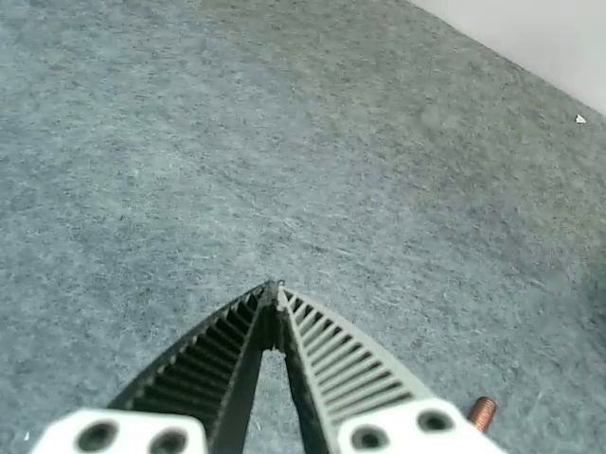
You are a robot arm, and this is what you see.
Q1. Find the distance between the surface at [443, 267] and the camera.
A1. 26.1 cm

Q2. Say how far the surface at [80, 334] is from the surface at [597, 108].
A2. 45.9 cm

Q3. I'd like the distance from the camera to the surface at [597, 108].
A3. 40.1 cm

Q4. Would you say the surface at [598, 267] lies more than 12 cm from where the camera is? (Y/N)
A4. Y

